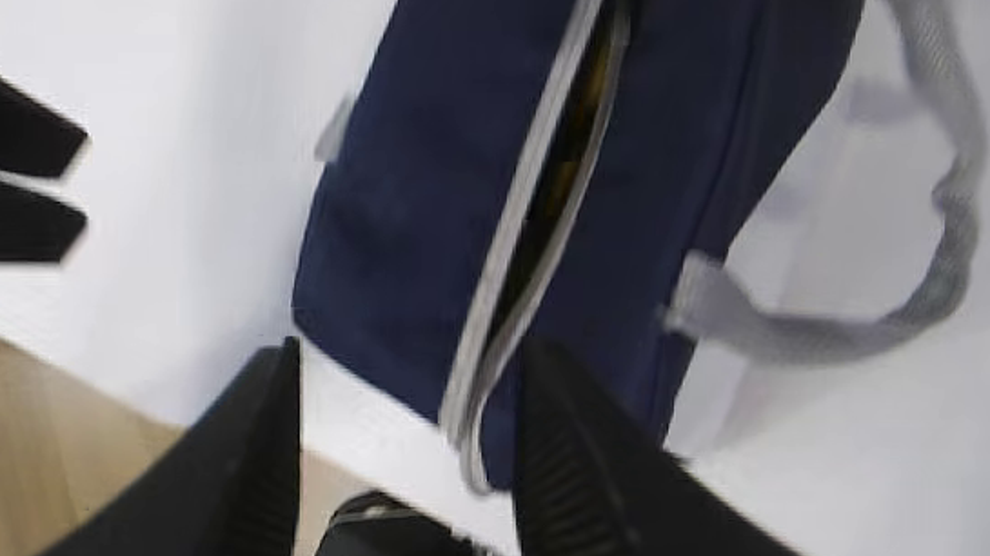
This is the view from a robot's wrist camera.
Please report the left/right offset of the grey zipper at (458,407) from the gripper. Looks like 1.8 centimeters to the right.
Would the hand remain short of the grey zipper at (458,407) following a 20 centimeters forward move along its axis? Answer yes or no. No
